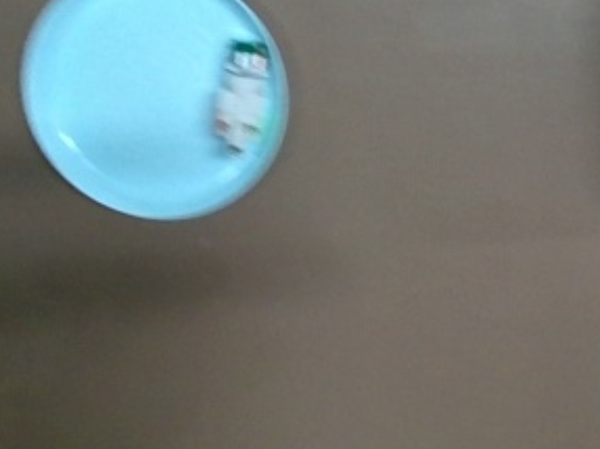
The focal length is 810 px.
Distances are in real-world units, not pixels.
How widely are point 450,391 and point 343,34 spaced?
303 millimetres

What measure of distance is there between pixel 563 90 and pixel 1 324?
1.557ft

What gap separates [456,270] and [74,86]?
0.32 metres

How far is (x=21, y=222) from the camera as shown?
0.64 meters

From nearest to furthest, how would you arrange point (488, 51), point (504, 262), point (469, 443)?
1. point (488, 51)
2. point (504, 262)
3. point (469, 443)

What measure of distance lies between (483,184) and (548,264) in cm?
8.5

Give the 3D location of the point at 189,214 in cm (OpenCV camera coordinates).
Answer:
(-8.2, -0.9, 61.3)

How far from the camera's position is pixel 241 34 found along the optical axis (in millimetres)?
579

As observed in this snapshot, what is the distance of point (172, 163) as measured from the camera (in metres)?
0.61

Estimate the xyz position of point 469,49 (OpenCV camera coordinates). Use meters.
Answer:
(0.124, -0.128, 0.577)

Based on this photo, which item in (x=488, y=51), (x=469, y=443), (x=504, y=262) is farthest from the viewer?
(x=469, y=443)

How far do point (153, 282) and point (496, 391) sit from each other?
0.29 metres

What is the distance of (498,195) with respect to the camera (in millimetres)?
612

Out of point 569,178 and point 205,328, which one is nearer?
point 569,178

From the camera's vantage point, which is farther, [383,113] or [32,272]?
[32,272]

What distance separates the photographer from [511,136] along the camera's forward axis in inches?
23.48

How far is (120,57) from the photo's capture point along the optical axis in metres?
0.59

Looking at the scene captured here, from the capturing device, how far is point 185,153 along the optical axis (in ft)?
2.00

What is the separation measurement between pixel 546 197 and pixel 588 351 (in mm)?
139

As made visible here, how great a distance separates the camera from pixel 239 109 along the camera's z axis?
565 mm

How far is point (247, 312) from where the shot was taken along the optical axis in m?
0.65

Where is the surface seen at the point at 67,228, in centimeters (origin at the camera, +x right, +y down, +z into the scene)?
(-17.7, 0.2, 63.9)
